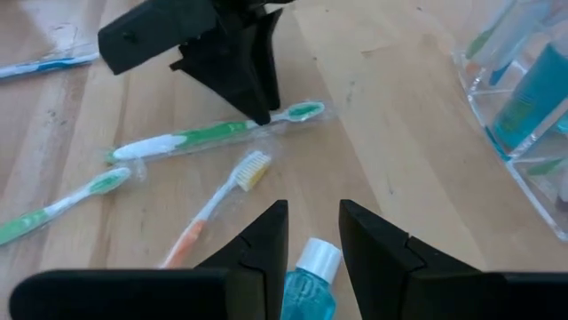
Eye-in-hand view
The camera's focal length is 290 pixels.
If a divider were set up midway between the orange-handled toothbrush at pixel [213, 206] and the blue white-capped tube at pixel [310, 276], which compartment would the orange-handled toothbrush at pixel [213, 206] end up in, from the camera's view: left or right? left
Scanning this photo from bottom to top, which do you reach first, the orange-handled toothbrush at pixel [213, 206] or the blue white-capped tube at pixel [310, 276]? the blue white-capped tube
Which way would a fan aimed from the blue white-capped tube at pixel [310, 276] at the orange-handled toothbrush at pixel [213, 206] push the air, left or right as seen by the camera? left
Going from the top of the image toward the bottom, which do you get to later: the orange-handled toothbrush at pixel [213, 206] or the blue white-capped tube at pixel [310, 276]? the blue white-capped tube
